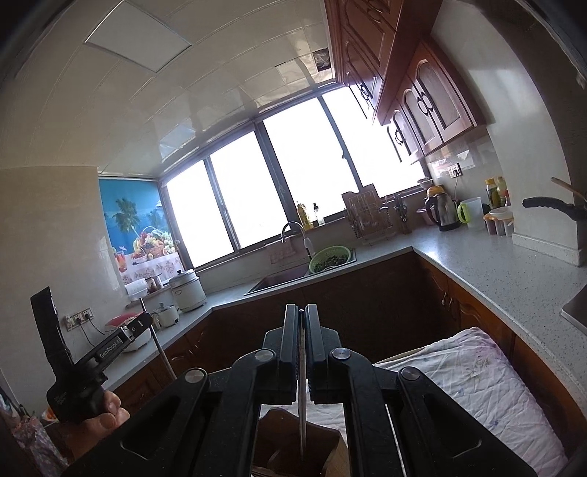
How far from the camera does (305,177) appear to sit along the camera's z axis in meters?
2.00

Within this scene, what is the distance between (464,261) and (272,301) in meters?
1.13

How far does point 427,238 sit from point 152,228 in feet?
8.06

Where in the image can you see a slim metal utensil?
(302, 404)

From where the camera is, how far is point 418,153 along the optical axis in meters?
1.17

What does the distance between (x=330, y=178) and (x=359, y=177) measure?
0.861 feet

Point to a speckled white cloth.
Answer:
[477,374]

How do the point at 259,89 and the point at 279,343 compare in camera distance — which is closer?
the point at 279,343

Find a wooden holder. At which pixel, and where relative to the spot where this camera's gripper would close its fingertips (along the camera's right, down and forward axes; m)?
(294, 440), offset (-0.007, 0.214, 0.093)

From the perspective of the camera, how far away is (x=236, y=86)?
4.427ft

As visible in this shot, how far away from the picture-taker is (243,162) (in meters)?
2.11

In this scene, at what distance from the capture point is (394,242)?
55.49 inches

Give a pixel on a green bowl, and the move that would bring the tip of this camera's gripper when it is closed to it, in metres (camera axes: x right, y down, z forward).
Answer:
(330, 259), offset (0.233, 0.016, 1.495)

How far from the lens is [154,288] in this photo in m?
1.70

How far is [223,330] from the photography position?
1.57 metres

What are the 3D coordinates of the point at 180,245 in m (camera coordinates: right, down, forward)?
(-1.348, -0.076, 2.348)

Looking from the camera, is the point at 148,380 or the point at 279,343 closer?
the point at 279,343

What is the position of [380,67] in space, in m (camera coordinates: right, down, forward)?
(0.411, -0.918, 0.786)

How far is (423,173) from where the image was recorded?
1719 mm

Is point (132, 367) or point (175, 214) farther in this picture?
point (175, 214)

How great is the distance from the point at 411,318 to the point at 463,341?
0.92m
